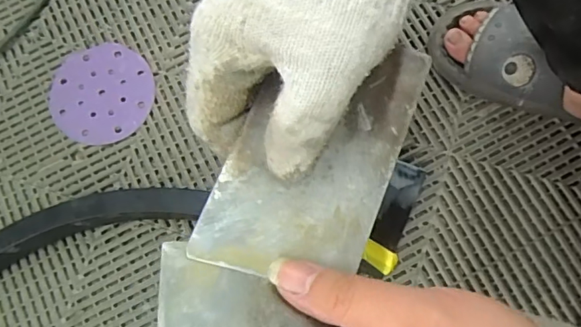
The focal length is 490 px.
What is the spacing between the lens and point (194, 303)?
20.4 centimetres

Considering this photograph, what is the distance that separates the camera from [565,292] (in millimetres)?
570

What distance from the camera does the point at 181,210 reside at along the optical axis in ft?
1.919

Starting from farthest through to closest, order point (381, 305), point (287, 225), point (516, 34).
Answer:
point (516, 34)
point (287, 225)
point (381, 305)

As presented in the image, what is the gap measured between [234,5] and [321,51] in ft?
0.138

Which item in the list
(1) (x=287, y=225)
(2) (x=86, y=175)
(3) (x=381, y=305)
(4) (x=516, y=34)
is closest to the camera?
(3) (x=381, y=305)

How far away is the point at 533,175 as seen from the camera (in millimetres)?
609

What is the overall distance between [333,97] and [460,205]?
465mm

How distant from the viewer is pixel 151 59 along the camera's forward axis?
26.61 inches

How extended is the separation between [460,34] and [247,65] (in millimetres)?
489

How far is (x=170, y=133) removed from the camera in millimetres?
655

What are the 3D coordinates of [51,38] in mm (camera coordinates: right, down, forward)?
(-327, -171, 674)

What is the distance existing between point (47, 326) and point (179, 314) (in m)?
0.486

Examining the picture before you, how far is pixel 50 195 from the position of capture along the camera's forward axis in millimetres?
629

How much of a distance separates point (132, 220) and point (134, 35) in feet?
0.845

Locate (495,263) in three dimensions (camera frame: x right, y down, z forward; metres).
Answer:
(0.245, 0.119, 0.588)

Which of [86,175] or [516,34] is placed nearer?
[516,34]

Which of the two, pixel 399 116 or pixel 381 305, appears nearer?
pixel 381 305

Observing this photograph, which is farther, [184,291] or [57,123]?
[57,123]

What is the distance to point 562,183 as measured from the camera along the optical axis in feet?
1.971

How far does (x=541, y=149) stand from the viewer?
61.6 centimetres

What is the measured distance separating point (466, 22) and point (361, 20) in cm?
50.3

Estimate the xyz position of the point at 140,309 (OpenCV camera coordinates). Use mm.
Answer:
(-182, 178, 599)
